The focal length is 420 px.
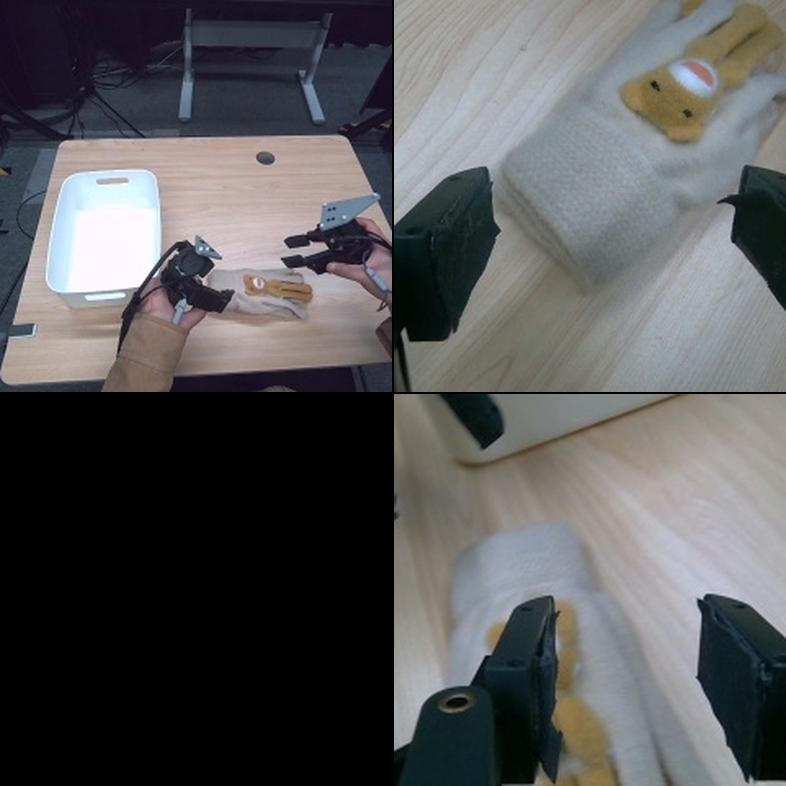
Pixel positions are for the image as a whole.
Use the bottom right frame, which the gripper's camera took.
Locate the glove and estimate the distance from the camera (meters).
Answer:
(517,567), 0.214 meters

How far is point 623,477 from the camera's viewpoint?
0.304 m

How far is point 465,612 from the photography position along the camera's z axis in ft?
0.688

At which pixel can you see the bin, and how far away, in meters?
(591, 398), 0.313 meters

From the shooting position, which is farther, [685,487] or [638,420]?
[638,420]

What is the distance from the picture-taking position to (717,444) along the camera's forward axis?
1.034 feet

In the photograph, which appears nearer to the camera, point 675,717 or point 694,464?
point 675,717

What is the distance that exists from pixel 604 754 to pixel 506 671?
0.371ft

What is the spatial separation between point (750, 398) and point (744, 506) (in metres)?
0.120

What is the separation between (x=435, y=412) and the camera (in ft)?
0.930

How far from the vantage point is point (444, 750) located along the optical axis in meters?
0.058

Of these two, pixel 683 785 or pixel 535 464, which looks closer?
pixel 683 785

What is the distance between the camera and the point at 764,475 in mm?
295

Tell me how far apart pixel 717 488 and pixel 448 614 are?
0.649ft

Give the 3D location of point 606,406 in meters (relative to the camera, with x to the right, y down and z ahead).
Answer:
(0.013, -0.141, 0.324)

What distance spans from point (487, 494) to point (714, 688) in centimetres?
25.1

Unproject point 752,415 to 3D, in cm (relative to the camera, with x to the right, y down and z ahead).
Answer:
(12.8, -13.7, 33.0)

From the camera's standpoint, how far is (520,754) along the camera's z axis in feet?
0.243

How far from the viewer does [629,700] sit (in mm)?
186
